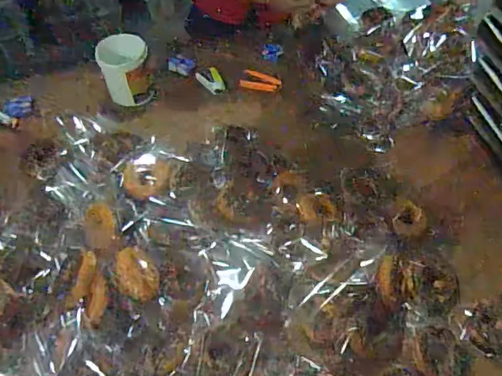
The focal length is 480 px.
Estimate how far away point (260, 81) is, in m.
1.117
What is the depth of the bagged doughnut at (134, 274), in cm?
76.9
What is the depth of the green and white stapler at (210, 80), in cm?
112.3
